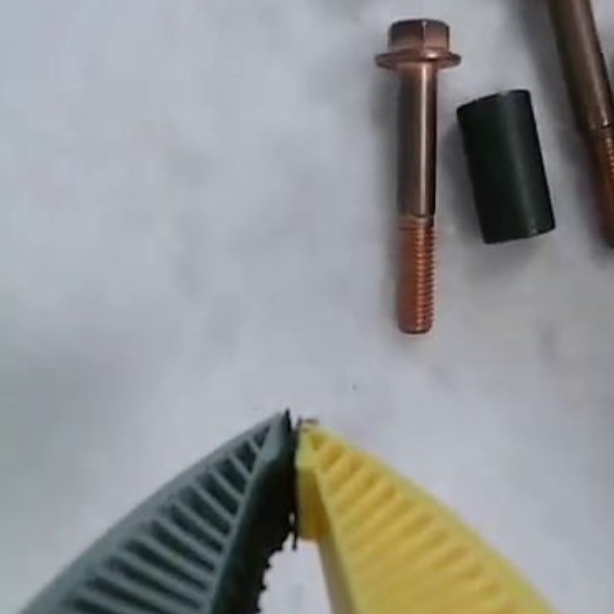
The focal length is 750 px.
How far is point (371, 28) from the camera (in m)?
0.192
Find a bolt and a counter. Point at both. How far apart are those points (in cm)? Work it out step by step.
Bolt: pixel (416, 169), depth ≈ 18.5 cm
Counter: pixel (33, 169), depth ≈ 20.2 cm
Gap in the image plane ≈ 10.1 cm
Depth gap = 20.2 - 18.5 = 1.7 cm
Straight-line distance = √(gap in the image plane² + depth gap²) = √(10.1² + 1.7²) = 10.2 cm
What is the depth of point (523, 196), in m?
0.180
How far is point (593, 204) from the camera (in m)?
0.192
